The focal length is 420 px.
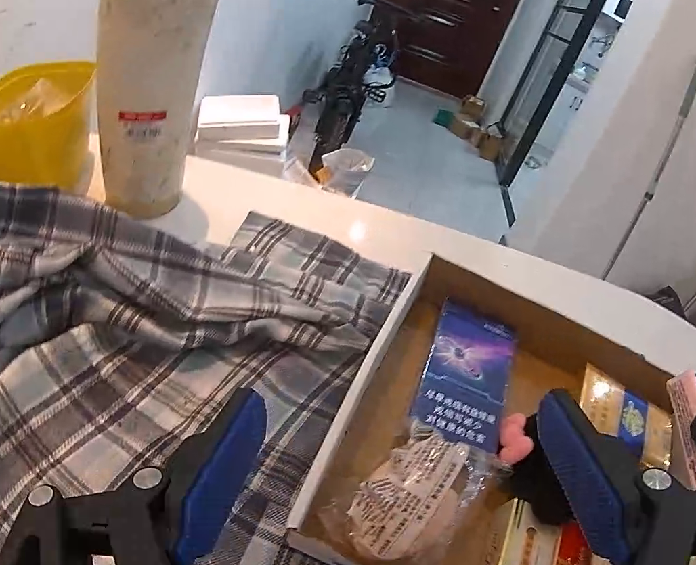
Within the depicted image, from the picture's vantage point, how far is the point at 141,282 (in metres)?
0.20

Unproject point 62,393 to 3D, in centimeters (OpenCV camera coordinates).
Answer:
(-14.8, 5.5, 17.0)

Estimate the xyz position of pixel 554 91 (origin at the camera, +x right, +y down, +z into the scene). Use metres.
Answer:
(1.122, -1.082, 1.944)

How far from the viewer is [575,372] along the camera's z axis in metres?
0.25

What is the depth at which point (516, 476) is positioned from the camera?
0.17 m

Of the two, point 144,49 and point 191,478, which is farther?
point 144,49

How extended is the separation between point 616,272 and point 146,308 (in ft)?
5.46

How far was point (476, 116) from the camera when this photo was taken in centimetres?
296.3

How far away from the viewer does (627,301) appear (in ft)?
1.28

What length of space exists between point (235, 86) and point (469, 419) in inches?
59.08

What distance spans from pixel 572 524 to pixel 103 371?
25.1 cm

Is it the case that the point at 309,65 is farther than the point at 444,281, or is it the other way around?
the point at 309,65

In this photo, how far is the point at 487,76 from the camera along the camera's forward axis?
3329 millimetres

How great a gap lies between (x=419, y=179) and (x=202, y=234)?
1.98m

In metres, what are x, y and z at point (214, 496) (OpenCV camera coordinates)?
(-0.029, 0.044, 0.075)

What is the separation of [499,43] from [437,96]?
0.79 m

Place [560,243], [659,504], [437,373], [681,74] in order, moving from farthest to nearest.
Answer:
[560,243] → [681,74] → [437,373] → [659,504]

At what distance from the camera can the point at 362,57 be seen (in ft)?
6.56

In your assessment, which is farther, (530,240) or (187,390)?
(530,240)

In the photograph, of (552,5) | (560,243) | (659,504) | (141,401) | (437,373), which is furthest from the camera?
(552,5)

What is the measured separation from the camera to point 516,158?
2.29 meters

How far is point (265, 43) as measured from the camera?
1.46 meters

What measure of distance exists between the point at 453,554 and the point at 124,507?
161 millimetres
